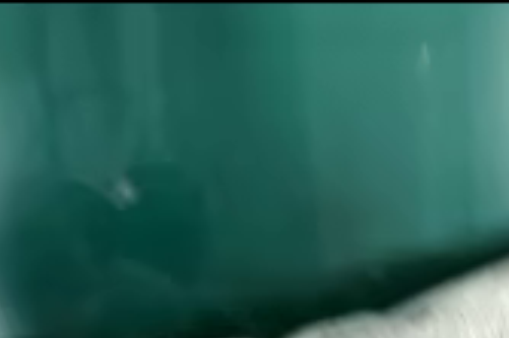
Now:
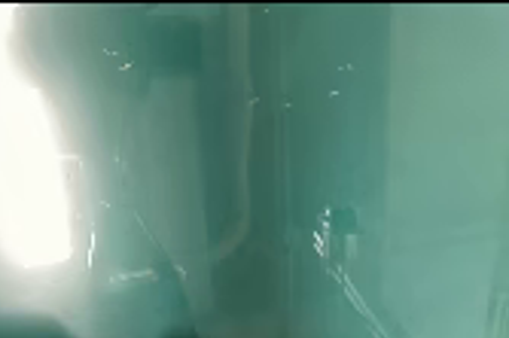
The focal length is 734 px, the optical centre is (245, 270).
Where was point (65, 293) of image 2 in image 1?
out of view
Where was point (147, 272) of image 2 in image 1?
out of view
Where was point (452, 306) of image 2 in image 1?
out of view
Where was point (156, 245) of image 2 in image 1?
out of view
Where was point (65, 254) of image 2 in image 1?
out of view
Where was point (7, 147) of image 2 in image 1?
out of view
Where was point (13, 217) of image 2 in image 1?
out of view
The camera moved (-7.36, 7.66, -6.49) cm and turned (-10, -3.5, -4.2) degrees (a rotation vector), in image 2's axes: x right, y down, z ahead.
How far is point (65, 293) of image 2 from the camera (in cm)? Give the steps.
Same point in image 1: out of view, so can't triangulate
Depth by eye: about 31.2 cm
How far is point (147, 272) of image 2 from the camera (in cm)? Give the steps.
Same point in image 1: out of view, so can't triangulate
Depth by eye: about 31.8 cm
